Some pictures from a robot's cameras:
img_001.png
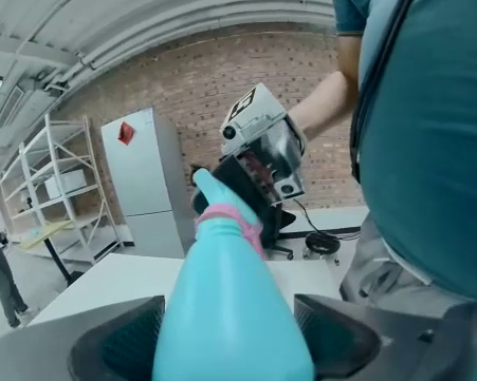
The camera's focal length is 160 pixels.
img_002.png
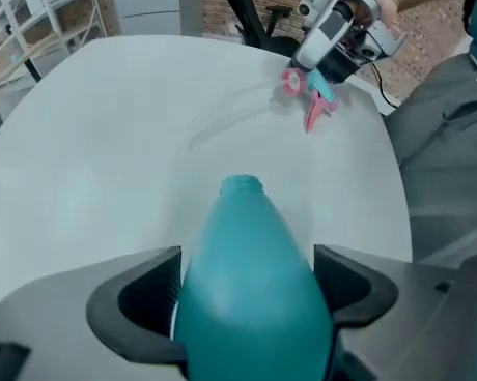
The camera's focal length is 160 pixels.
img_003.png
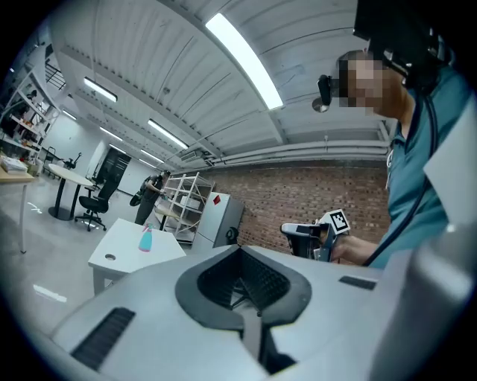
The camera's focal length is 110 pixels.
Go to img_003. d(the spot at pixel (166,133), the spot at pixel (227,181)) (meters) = 1.99
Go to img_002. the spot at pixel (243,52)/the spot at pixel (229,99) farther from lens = spot at pixel (243,52)
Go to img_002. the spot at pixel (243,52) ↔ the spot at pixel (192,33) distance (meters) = 1.28
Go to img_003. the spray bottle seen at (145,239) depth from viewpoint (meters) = 0.58
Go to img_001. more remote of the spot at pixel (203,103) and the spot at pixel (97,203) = spot at pixel (97,203)
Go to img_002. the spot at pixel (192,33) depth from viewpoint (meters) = 0.91
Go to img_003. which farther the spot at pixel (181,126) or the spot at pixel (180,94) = spot at pixel (181,126)
